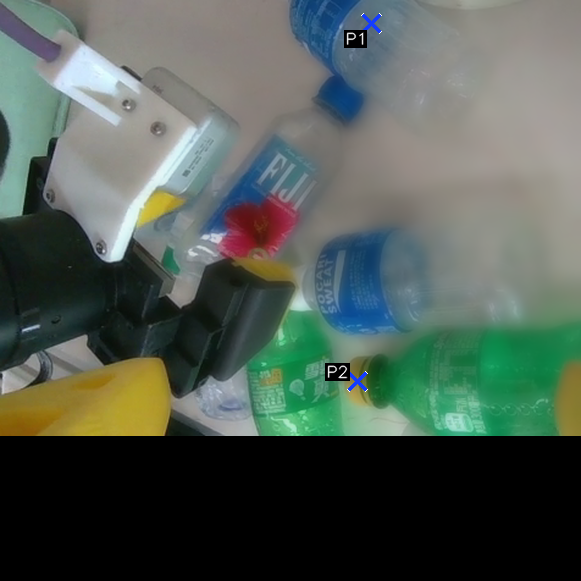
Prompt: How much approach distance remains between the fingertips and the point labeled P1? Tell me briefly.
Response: Something like 0.224 metres.

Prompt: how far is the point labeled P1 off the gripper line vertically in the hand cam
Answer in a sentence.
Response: Move 0.046 metres up.

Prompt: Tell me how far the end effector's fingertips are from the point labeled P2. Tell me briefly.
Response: 0.209 metres away.

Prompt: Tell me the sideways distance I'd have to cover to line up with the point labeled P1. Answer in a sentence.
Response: My estimate is 0.005 metres right.

